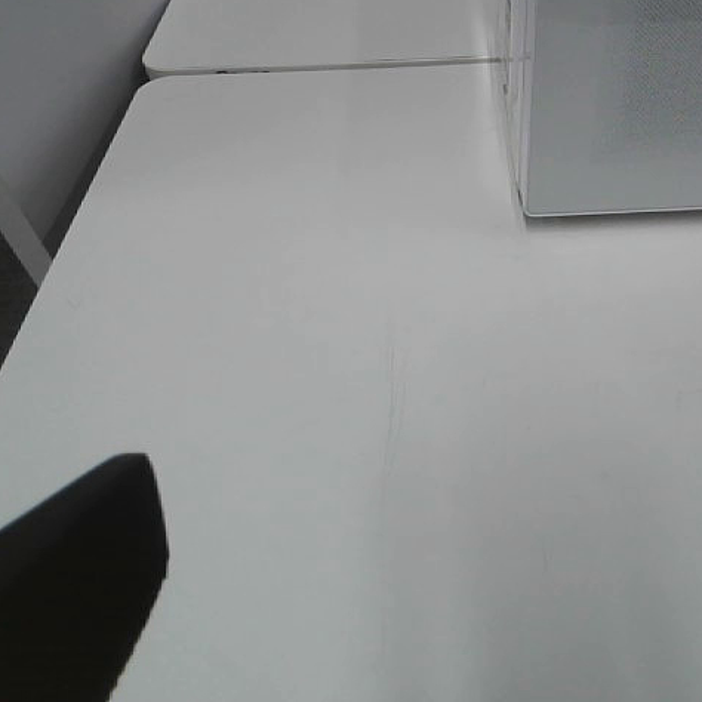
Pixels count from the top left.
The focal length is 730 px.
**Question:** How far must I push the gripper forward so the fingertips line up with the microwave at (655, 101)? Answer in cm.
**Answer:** 37.3 centimetres

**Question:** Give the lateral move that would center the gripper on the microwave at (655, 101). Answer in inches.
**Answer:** right: 5.1 inches

